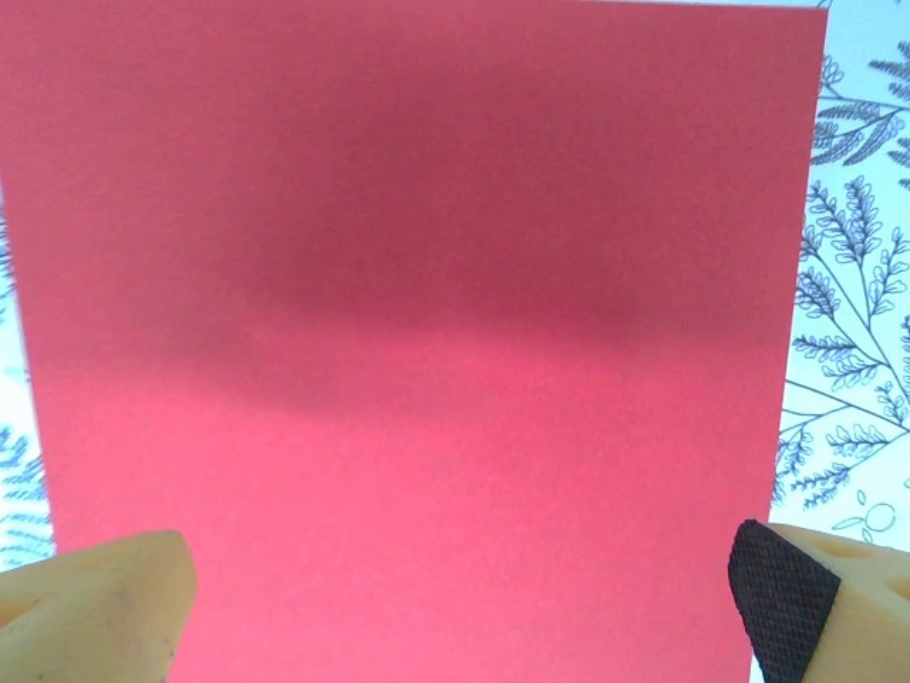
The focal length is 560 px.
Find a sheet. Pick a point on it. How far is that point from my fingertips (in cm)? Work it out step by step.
Where the fingertips would meet: pixel (466, 552), depth ≈ 9.3 cm
Sheet: pixel (427, 327), depth ≈ 13.6 cm
Forward = object depth - fingertip depth = 13.6 - 9.3 = 4.3 cm
Right of the fingertips ≈ -0.9 cm
Down from the fingertips ≈ -3.9 cm
Straight-line distance = √(forward² + right² + down²) = √(4.3² + (-0.9)² + (-3.9)²) = 5.9 cm
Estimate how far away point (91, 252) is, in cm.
12.6
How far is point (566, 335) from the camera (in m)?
0.14
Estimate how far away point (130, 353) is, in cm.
13.1
